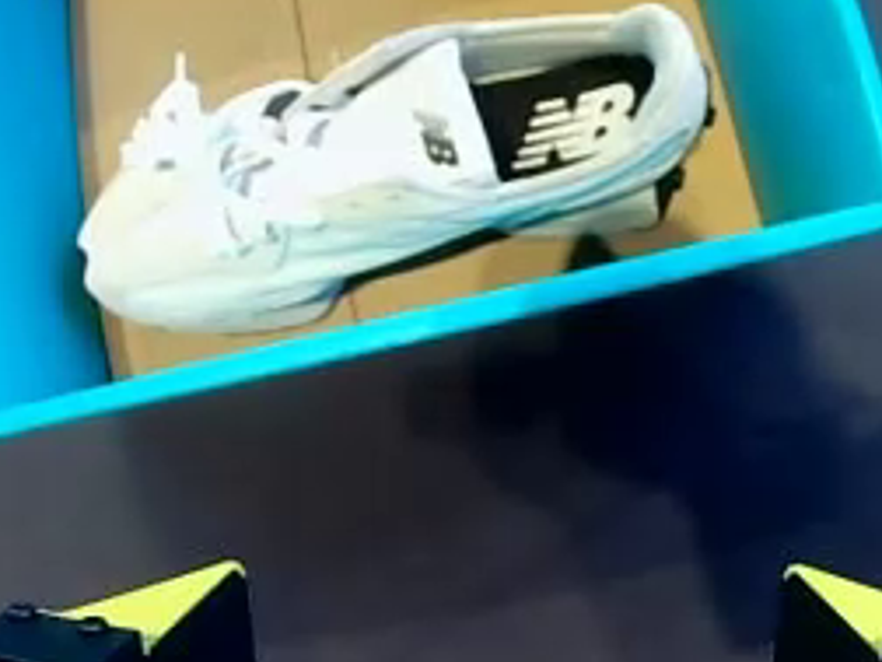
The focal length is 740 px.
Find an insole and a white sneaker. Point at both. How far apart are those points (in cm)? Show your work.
Insole: at (551, 117), depth ≈ 31.7 cm
White sneaker: at (456, 134), depth ≈ 25.2 cm
Offset across the image ≈ 4.3 cm
Depth offset = 31.7 - 25.2 = 6.5 cm
Total distance = √(offset across the image² + depth offset²) = √(4.3² + 6.5²) = 7.8 cm
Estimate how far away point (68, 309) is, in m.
0.33
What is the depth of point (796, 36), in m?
0.26
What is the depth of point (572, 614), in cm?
36.2
